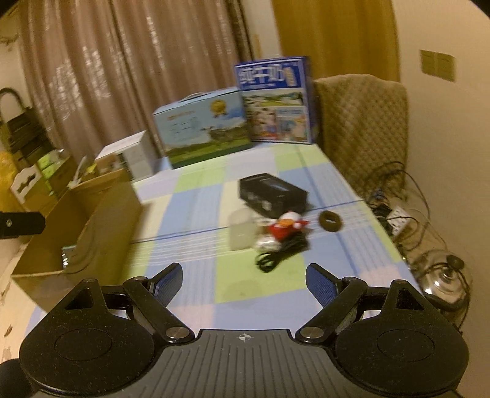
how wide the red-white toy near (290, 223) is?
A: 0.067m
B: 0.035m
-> B
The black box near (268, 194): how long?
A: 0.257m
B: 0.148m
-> B
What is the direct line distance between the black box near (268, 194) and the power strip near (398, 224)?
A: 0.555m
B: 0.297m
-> A
